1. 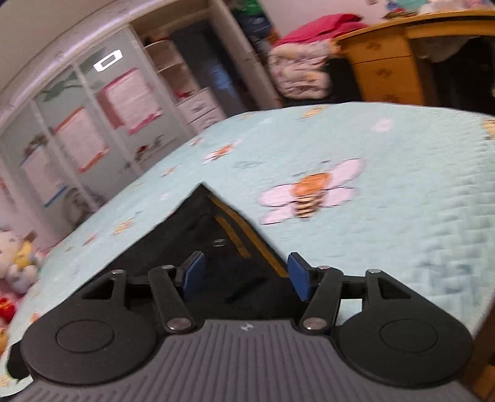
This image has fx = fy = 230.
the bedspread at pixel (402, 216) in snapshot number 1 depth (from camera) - 22.4 centimeters
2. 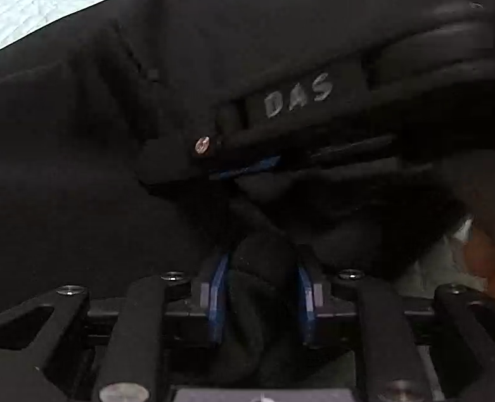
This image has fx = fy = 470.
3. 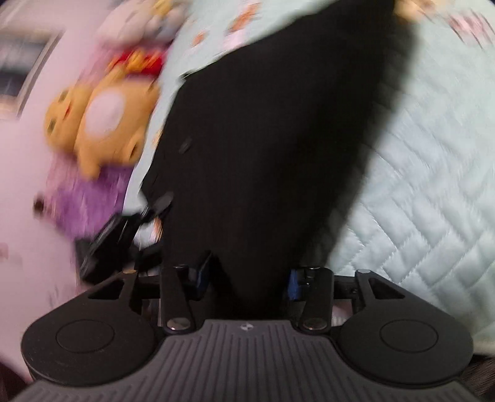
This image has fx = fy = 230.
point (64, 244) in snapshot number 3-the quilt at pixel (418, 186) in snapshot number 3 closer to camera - the quilt at pixel (418, 186) in snapshot number 3
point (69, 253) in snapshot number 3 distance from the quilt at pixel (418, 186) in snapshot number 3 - 145.1 centimeters
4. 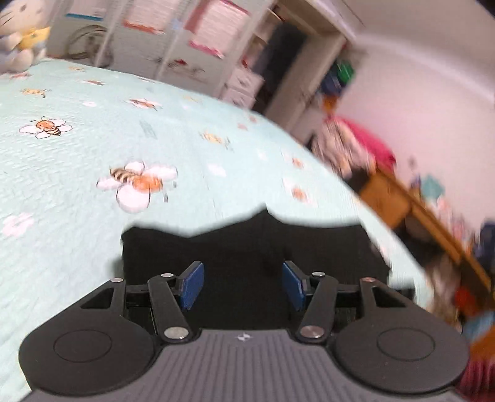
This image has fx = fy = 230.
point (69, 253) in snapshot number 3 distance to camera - 98.4 centimeters
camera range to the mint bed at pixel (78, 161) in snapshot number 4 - 37.9 centimeters
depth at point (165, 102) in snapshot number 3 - 76.5 centimeters
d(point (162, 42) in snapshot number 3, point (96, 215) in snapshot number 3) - 117.2 centimeters
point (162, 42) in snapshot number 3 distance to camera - 117.9 centimeters
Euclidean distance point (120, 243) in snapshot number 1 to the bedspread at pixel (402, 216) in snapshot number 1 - 72.6 centimeters
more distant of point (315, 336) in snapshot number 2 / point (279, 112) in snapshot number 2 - point (279, 112) in snapshot number 2
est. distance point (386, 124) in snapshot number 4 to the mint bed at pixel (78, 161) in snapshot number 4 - 272.2 centimeters
